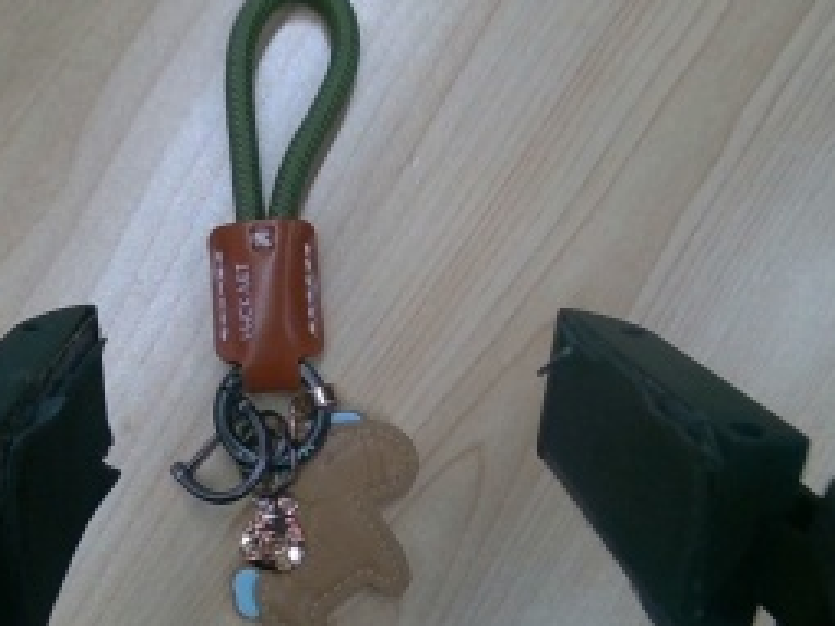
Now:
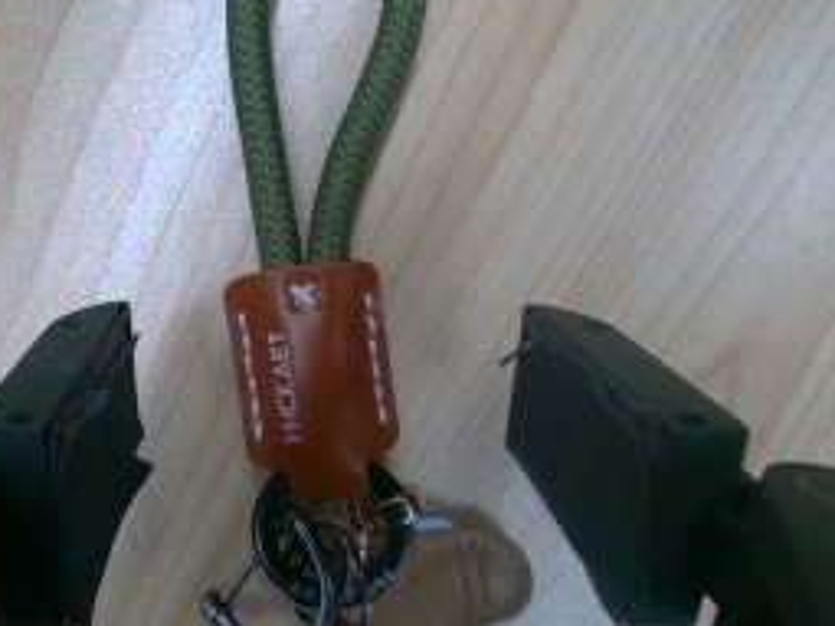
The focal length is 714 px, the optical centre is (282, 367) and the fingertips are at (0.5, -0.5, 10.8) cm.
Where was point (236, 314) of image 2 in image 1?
[215, 253]
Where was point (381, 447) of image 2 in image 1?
[310, 351]
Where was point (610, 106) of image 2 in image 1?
[481, 139]
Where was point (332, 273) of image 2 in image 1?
[284, 226]
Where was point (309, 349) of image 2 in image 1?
[263, 277]
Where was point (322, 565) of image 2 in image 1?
[263, 439]
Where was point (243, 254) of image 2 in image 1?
[224, 219]
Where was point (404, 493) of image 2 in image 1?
[323, 385]
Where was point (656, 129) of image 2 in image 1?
[511, 154]
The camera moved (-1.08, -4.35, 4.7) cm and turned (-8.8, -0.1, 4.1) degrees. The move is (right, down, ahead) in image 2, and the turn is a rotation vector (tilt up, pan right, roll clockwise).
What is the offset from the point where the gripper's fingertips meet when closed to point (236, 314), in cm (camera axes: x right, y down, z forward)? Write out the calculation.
Match in image 1: (215, 253)
Lens distortion: small
Corrected for the turn = (215, 253) rotated by (8.8, 0.1, -4.1) degrees = (202, 142)
Disparity in y = 142 - 314 = -172 px
Pixels from centre = 142 - 367 = -225 px
Depth = (focal length * move down - pixels from centre * move ahead) / disparity = (714 * (-4.35) - (-225) * 4.7) / (-172) = (-3105.9 - (-1057.5)) / (-172) = -2048.4 / (-172) = 11.9 cm
Right of the camera = (x - centre x) * depth / focal length = (236 - 282) * 11.9 / 714 = -0.8 cm
Down from the camera = (y - centre y) * depth / focal length = (314 - 367) * 11.9 / 714 = -0.9 cm
Offset = (right, down, depth) - fingertips = (-0.8, -0.9, 11.9) - (0.5, -0.5, 10.8) = (-1.3, -0.4, 1.1) cm
Between the fingers? maybe
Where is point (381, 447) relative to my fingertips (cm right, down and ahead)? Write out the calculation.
Match in image 1: (310, 351)
Lens distortion: small
Corrected for the turn = (310, 351) rotated by (8.8, 0.1, -4.1) degrees = (306, 238)
Disparity in y = 238 - 447 = -209 px
Pixels from centre = 238 - 367 = -129 px
Depth = (focal length * move down - pixels from centre * move ahead) / disparity = (714 * (-4.35) - (-129) * 4.7) / (-209) = (-3105.9 - (-606.3)) / (-209) = -2499.6 / (-209) = 12.0 cm
Right of the camera = (x - centre x) * depth / focal length = (381 - 282) * 12.0 / 714 = 1.7 cm
Down from the camera = (y - centre y) * depth / focal length = (447 - 367) * 12.0 / 714 = 1.3 cm
Offset = (right, down, depth) - fingertips = (1.7, 1.3, 12.0) - (0.5, -0.5, 10.8) = (1.2, 1.8, 1.2) cm
Between the fingers? no
